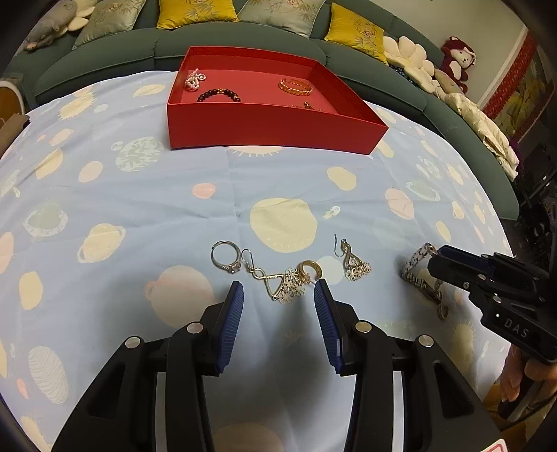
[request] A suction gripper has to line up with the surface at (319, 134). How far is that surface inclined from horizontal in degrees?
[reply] 89
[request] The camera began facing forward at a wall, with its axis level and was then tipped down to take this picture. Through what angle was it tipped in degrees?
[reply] 56
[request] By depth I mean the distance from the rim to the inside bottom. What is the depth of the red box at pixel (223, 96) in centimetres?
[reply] 5
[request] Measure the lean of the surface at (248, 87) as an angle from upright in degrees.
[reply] 89
